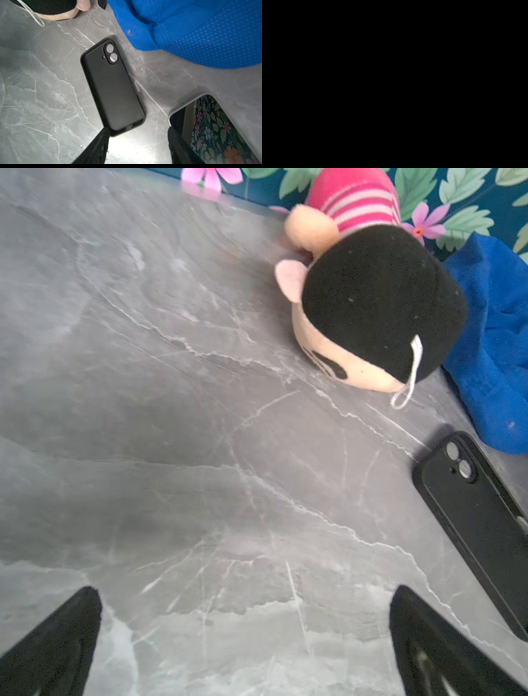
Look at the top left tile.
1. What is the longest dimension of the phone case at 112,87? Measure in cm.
Approximately 15.5cm.
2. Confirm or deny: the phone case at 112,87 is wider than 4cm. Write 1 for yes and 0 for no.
1
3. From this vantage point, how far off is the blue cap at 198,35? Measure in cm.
It's 12.0cm away.
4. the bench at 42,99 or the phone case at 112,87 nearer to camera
The phone case is in front.
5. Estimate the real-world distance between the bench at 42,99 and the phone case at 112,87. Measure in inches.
Estimated: 6.3in.
